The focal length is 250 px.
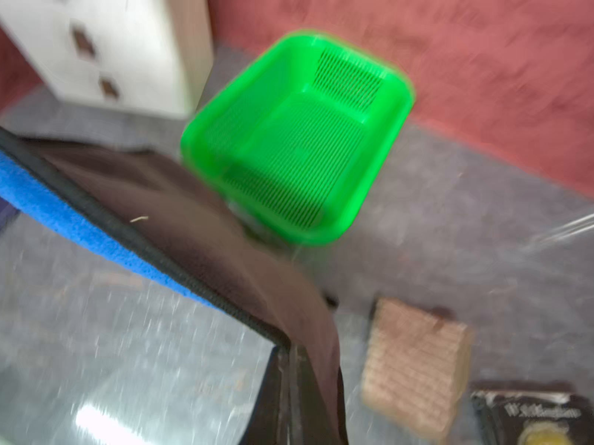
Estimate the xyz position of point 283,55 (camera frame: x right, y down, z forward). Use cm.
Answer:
(-2.8, -30.3, 48.1)

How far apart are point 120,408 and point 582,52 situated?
0.80 metres

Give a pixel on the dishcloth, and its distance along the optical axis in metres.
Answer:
[30,189], 0.089 metres

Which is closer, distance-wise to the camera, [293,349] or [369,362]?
[293,349]

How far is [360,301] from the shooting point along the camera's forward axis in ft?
1.25

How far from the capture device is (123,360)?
30.6 centimetres

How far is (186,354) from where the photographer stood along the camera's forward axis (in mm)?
319

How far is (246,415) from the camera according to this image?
0.30 metres

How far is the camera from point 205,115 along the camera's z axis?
377mm

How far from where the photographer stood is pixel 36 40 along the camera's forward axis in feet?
1.22

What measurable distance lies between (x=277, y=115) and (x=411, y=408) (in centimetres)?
49.9

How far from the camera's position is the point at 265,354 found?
1.094 feet

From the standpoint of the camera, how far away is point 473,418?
1.109ft

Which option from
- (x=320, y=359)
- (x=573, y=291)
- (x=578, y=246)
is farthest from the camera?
(x=578, y=246)

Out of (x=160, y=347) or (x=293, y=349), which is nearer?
(x=293, y=349)

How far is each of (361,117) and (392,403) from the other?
1.542 feet

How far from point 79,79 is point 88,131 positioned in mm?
84

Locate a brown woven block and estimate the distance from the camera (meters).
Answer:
(415, 366), 0.333 meters

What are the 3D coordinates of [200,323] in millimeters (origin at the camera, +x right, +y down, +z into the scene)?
(-132, 129, 336)
